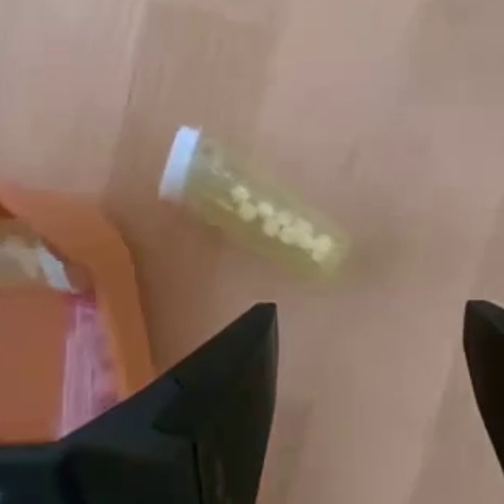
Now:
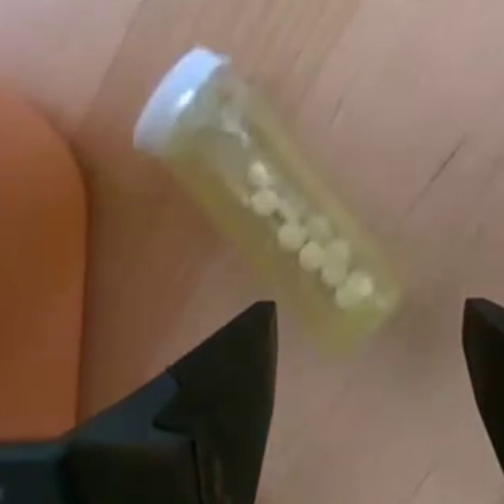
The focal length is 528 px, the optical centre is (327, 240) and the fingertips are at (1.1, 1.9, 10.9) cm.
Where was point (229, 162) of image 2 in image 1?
[217, 191]
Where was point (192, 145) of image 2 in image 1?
[194, 186]
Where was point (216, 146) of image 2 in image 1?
[207, 183]
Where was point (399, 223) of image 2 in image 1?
[335, 198]
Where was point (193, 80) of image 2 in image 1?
[188, 146]
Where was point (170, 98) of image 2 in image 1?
[173, 160]
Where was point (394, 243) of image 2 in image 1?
[332, 209]
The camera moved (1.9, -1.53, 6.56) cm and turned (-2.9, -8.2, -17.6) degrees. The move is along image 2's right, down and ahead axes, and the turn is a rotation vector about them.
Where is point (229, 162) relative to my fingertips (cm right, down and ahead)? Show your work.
Same point in image 1: (217, 191)
Lens distortion: small
With the camera's turn undone = (217, 191) rotated by (2.9, 8.2, 17.6) degrees = (316, 146)
Disparity in x = 316 - 229 = 87 px
Pixels from centre = 316 - 327 = -11 px
Depth = (focal length * move right - pixels from centre * move ahead) / disparity = (528 * 1.9 - (-11) * 6.56) / 87 = (1003.2 - (-72.16)) / 87 = 1075.36 / 87 = 12.4 cm
Right of the camera = (x - centre x) * depth / focal length = (229 - 327) * 12.4 / 528 = -2.3 cm
Down from the camera = (y - centre y) * depth / focal length = (162 - 240) * 12.4 / 528 = -1.8 cm
Offset = (right, down, depth) - fingertips = (-2.3, -1.8, 12.4) - (1.1, 1.9, 10.9) = (-3.4, -3.7, 1.5) cm
Is that point where the fingertips would close? no
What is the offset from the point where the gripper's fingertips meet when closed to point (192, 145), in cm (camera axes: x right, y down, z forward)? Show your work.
Same point in image 1: (194, 186)
Lens distortion: small
With the camera's turn undone = (194, 186) rotated by (2.9, 8.2, 17.6) degrees = (296, 135)
Disparity in x = 296 - 192 = 104 px
Pixels from centre = 296 - 327 = -31 px
Depth = (focal length * move right - pixels from centre * move ahead) / disparity = (528 * 1.9 - (-31) * 6.56) / 104 = (1003.2 - (-203.36)) / 104 = 1206.56 / 104 = 11.6 cm
Right of the camera = (x - centre x) * depth / focal length = (192 - 327) * 11.6 / 528 = -3.0 cm
Down from the camera = (y - centre y) * depth / focal length = (145 - 240) * 11.6 / 528 = -2.1 cm
Offset = (right, down, depth) - fingertips = (-3.0, -2.1, 11.6) - (1.1, 1.9, 10.9) = (-4.1, -4.0, 0.7) cm
Is that point where the fingertips would close? no
